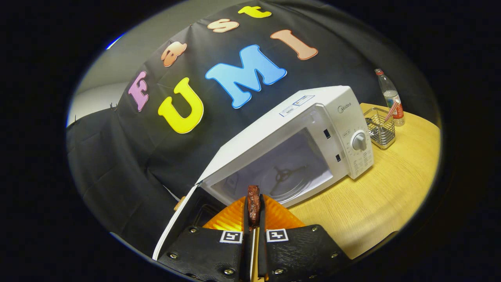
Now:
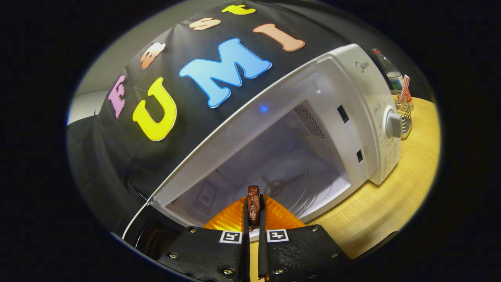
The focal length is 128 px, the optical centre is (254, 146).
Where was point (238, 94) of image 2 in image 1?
[258, 97]
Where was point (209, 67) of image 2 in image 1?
[233, 72]
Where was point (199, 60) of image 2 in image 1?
[222, 64]
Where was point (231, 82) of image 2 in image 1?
[252, 87]
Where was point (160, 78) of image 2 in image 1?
[186, 78]
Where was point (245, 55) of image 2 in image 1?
[263, 62]
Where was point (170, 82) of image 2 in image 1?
[196, 82]
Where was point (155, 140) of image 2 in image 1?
[182, 132]
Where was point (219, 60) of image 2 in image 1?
[241, 66]
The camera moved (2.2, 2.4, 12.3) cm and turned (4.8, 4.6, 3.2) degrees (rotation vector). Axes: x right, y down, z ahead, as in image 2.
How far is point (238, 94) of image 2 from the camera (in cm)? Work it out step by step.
Match in image 1: (258, 97)
Lens distortion: too large to triangulate
Estimated depth ≈ 47.7 cm
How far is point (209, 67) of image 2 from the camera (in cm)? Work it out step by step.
Match in image 1: (233, 72)
Lens distortion: too large to triangulate
Estimated depth ≈ 43.3 cm
